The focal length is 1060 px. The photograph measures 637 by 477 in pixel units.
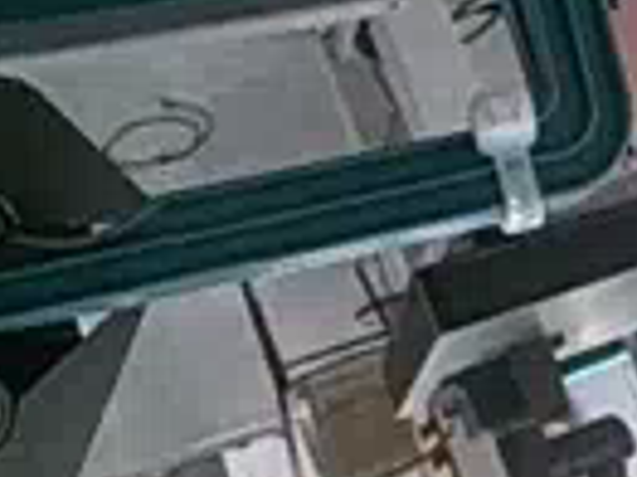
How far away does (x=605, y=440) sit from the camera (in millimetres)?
1686

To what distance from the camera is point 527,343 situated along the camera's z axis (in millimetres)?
1665

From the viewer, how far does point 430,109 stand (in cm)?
151.8

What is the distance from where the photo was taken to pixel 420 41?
60.90 inches

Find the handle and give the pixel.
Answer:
[556,7]

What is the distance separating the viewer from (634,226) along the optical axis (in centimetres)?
147.4

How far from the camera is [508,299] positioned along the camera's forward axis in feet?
4.668
